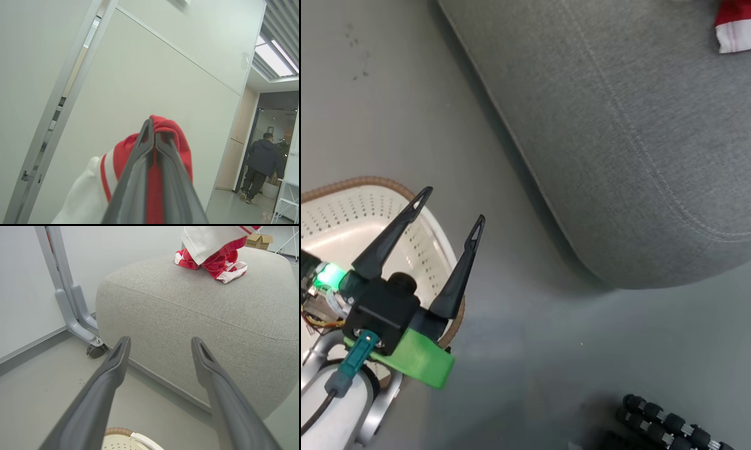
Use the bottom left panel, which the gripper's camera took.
* **the seat @ [206, 319] distance from viewpoint:** 29.4 cm
* **farther of point [86, 404] and point [143, 343]:** point [143, 343]
* **point [151, 359] or point [95, 363] in front:** point [151, 359]
* **closest between point [287, 428] and point [136, 253]:** point [287, 428]
* **point [155, 399] z distance from camera:** 50.0 cm
* **line length point [151, 359] to the seat @ [206, 319]:** 18.4 cm
